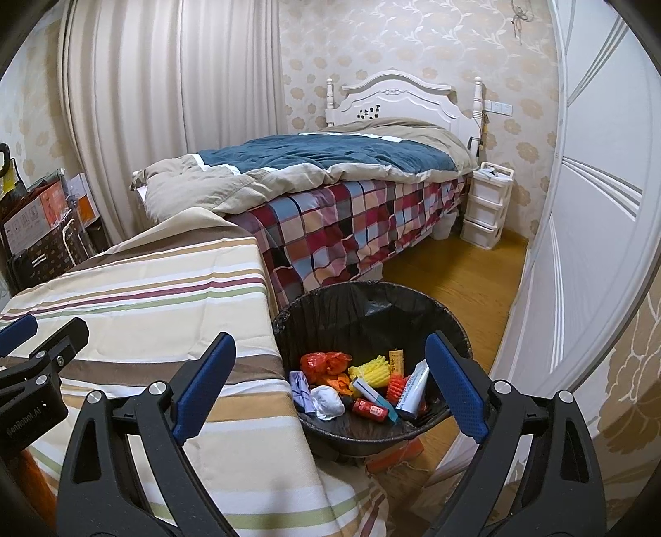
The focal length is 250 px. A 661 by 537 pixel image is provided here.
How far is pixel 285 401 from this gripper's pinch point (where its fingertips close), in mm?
88

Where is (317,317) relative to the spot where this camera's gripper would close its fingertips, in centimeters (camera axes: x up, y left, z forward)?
(-4.2, 2.3, 26.6)

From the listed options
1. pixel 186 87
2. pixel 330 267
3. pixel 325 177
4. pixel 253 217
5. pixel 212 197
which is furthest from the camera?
pixel 186 87

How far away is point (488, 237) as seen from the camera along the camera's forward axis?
152.8cm

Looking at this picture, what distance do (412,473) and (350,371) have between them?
20.52 inches

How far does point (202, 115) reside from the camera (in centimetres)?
161.8

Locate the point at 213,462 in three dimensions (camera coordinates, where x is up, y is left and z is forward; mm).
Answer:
(-137, 82, 124)

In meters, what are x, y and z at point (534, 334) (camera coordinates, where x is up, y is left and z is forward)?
(-0.158, -0.473, 0.437)

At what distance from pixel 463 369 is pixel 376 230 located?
86.4cm

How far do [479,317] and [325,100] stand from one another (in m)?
2.448

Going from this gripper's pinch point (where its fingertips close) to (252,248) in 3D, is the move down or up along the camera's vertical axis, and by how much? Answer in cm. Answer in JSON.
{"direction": "up", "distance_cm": 6.5}

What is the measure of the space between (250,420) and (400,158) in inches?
42.11

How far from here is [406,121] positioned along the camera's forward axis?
5.438 ft

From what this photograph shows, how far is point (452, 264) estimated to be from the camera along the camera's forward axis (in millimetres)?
1445

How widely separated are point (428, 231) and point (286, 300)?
1036 millimetres

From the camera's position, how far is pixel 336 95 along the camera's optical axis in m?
2.211

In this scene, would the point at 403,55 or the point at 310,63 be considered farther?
the point at 310,63

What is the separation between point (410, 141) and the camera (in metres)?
1.416

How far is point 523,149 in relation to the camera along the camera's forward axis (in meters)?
1.330

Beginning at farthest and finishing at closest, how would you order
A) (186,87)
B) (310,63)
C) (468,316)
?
(310,63)
(186,87)
(468,316)

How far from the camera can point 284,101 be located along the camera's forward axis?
7.087 feet

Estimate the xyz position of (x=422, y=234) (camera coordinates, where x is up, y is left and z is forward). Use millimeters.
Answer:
(168, -479, 1275)

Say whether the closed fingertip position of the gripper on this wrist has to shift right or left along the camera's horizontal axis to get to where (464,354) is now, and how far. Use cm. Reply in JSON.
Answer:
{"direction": "right", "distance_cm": 16.8}

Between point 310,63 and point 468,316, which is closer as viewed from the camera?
point 468,316

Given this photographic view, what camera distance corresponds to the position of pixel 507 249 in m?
1.587

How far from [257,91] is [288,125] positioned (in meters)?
0.524

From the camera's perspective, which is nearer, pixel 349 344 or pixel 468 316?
pixel 349 344
